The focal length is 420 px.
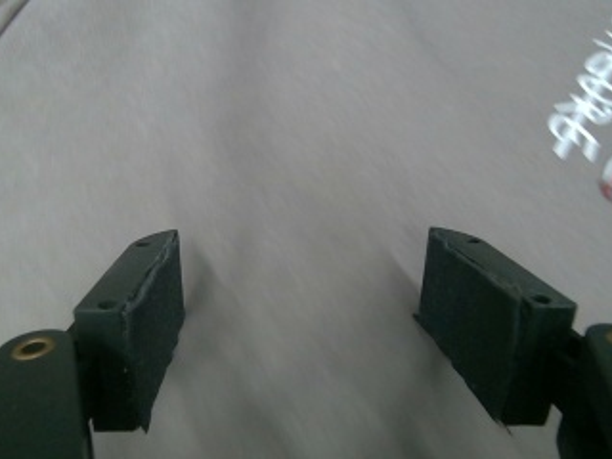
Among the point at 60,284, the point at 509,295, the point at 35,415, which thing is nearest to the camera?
the point at 35,415

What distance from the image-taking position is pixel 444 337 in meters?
0.102

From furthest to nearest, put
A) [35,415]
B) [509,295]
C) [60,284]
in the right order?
[60,284], [509,295], [35,415]

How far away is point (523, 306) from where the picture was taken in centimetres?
7.6

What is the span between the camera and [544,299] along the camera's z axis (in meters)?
0.076

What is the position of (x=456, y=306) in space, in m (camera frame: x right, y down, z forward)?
(0.033, 0.017, 0.096)

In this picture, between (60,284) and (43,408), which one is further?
(60,284)

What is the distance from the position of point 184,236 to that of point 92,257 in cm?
3.4

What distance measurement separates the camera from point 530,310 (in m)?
0.074

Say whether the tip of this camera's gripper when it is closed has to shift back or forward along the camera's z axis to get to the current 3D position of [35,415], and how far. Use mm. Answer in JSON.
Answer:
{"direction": "back", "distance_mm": 62}

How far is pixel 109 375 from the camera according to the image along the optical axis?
0.069 m

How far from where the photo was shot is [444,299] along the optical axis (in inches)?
4.02

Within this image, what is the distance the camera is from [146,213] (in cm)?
15.8

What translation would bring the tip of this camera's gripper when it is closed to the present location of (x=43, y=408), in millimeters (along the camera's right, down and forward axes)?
(-34, 17, -61)

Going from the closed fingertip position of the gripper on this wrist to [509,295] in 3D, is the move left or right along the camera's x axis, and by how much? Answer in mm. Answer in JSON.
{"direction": "right", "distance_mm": 38}

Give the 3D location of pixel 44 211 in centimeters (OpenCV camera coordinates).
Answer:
(-10.1, -0.7, 15.2)

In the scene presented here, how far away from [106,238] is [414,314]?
11.7cm

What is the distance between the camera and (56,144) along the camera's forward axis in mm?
162

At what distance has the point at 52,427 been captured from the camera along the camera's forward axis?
0.162 ft

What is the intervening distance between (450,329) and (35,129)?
6.74 inches

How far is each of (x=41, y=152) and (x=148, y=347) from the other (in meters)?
0.126

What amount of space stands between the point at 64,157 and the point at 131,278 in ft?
0.368

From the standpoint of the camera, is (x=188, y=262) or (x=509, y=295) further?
(x=188, y=262)

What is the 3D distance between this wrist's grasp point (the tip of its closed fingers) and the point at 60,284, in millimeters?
92

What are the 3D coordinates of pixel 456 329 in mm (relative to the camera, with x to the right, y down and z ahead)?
(33, 22, 96)

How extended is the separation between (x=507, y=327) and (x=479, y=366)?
0.013m

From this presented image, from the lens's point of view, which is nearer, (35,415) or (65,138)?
(35,415)
